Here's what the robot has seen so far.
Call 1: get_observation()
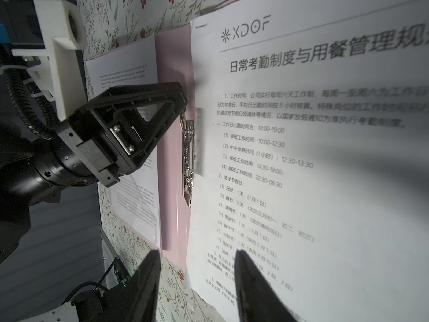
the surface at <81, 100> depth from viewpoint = 167 mm
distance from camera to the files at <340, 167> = 119 mm
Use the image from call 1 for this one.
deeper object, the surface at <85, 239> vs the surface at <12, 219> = the surface at <85, 239>
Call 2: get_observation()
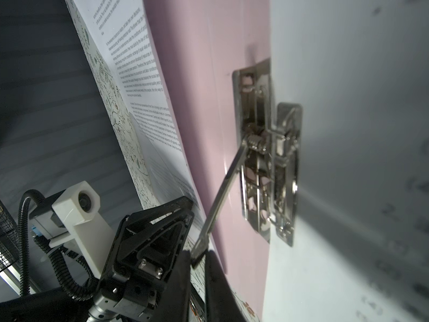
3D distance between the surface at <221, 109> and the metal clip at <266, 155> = 36 mm
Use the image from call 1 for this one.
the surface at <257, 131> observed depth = 151 mm
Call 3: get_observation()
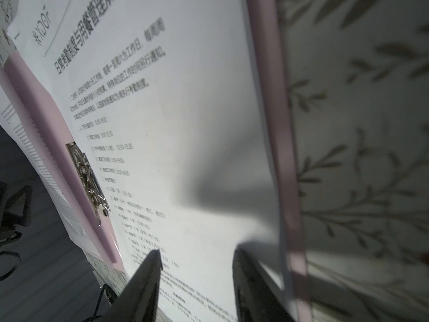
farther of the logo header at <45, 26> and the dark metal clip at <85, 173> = the dark metal clip
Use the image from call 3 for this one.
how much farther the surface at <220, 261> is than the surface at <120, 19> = 36 mm
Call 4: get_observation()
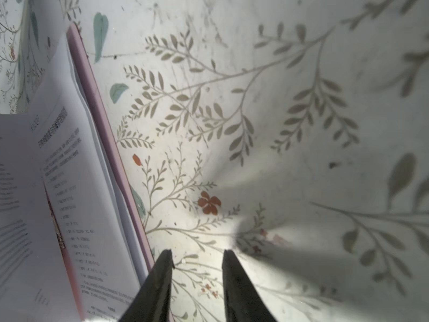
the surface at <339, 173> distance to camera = 72 mm
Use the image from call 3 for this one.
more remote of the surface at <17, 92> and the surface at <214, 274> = the surface at <17, 92>
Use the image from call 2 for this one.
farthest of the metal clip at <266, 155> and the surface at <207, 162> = the surface at <207, 162>
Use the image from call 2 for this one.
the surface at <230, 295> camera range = 66 mm
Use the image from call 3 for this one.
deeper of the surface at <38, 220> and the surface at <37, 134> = the surface at <38, 220>
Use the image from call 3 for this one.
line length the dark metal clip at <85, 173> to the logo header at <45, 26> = 130 mm
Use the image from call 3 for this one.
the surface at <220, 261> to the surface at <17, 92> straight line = 282 mm
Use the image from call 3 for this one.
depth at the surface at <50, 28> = 108 mm
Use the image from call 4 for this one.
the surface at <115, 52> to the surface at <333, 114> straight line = 130 mm
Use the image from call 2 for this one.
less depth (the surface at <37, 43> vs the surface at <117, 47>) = the surface at <117, 47>
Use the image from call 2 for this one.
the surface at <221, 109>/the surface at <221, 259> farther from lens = the surface at <221, 259>
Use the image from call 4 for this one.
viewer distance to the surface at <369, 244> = 73 mm
